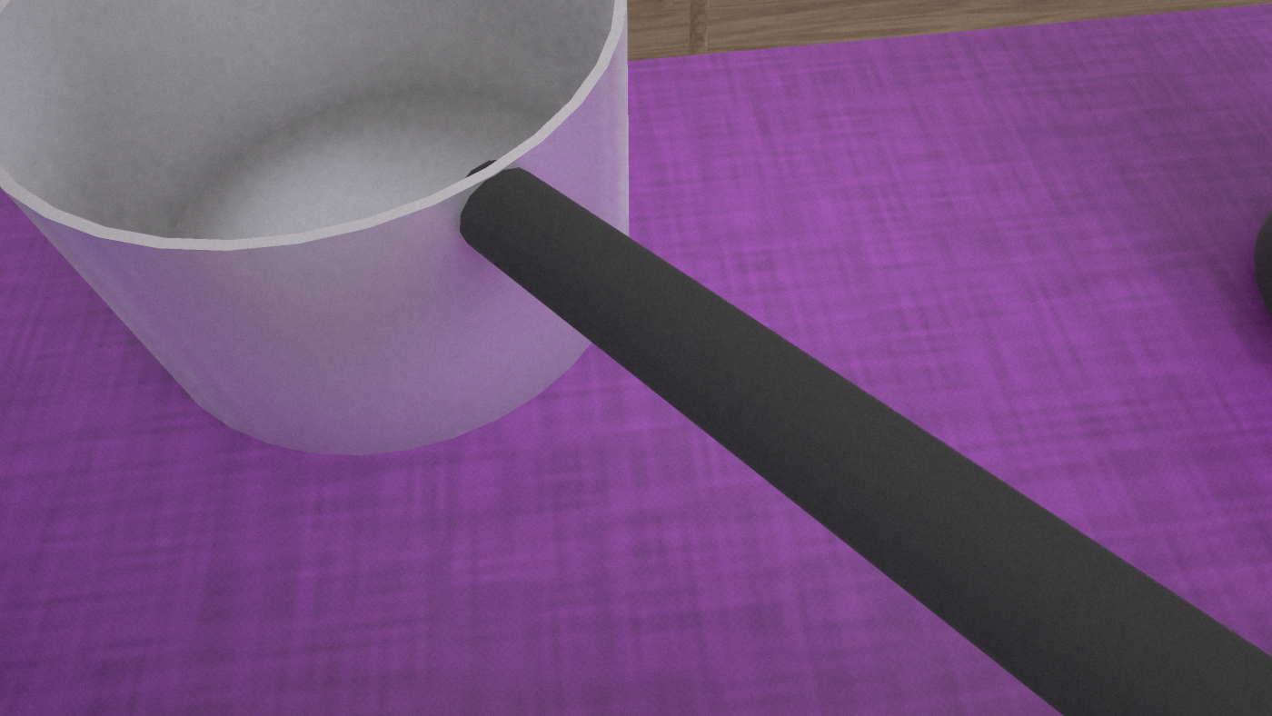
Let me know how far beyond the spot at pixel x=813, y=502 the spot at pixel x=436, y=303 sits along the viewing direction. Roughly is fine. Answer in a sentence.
The spot at pixel x=436, y=303 sits deeper in the scene than the spot at pixel x=813, y=502, by 78 mm.
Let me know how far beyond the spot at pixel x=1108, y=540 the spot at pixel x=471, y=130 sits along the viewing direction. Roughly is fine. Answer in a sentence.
The spot at pixel x=471, y=130 sits deeper in the scene than the spot at pixel x=1108, y=540, by 96 mm.
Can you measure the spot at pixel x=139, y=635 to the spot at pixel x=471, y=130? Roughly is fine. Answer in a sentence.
The spot at pixel x=139, y=635 and the spot at pixel x=471, y=130 sit about 204 mm from each other.
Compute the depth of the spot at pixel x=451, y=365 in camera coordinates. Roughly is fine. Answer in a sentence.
The distance from the camera to the spot at pixel x=451, y=365 comes out to 239 mm.
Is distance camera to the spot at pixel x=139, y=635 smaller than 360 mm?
Yes.
